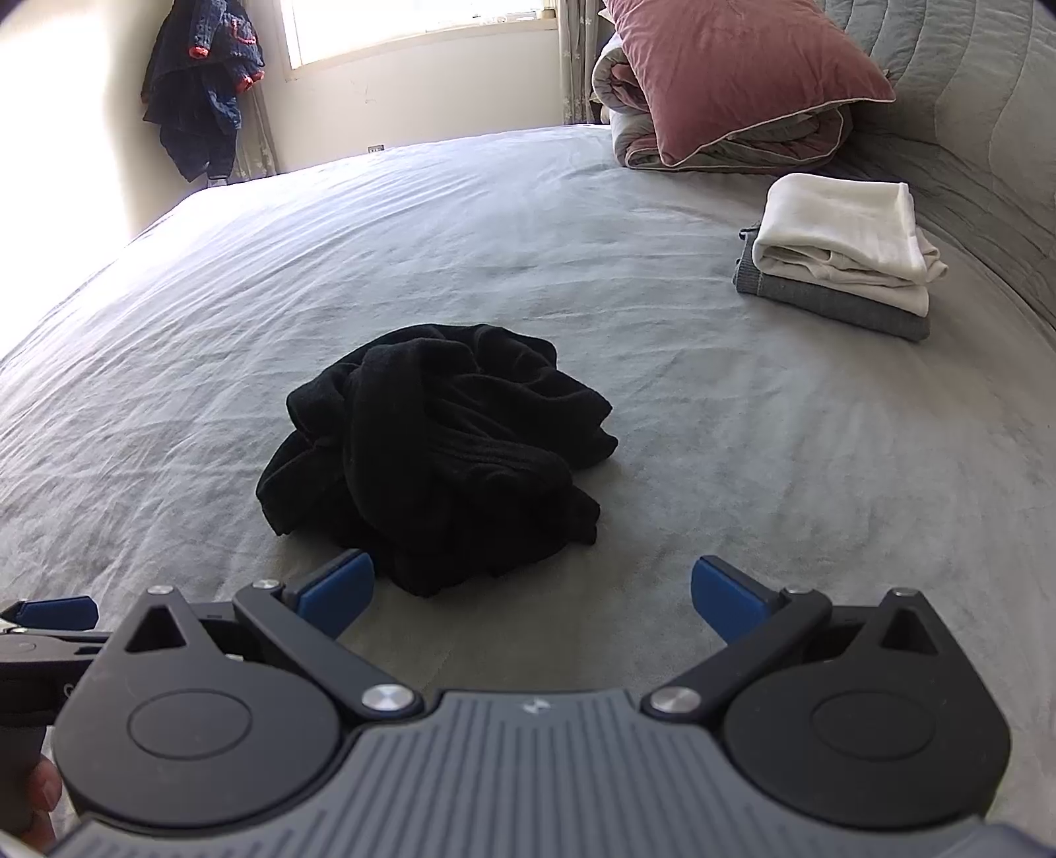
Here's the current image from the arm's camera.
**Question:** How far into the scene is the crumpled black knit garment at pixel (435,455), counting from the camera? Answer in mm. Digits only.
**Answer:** 209

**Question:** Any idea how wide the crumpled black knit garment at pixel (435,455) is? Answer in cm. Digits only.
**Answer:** 16.1

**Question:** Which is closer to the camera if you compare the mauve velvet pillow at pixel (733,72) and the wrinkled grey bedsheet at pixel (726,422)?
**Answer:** wrinkled grey bedsheet

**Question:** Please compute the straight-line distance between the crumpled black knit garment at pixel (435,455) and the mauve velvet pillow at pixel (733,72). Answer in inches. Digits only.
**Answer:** 28.1

